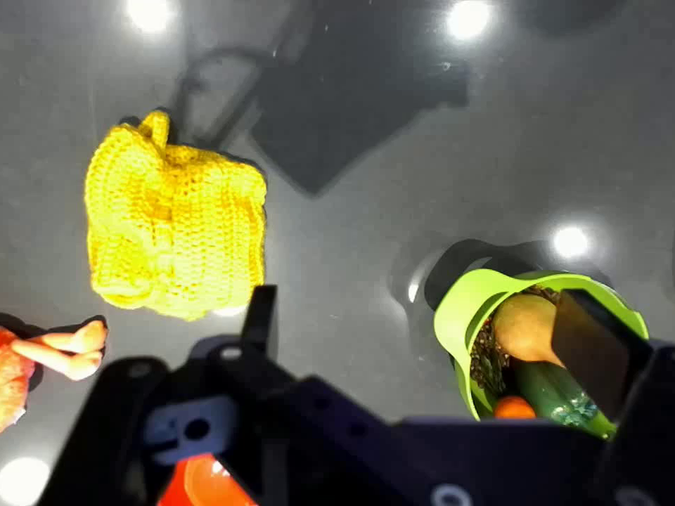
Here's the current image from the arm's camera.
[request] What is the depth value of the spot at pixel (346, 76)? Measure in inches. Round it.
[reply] 20 in
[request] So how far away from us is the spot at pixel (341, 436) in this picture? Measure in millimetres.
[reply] 83 mm
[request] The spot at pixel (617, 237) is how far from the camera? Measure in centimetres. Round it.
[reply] 58 cm
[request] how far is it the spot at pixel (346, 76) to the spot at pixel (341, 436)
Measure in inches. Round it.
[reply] 18 in
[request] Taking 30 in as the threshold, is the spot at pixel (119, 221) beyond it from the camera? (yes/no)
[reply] no
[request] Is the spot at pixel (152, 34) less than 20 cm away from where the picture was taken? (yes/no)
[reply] no
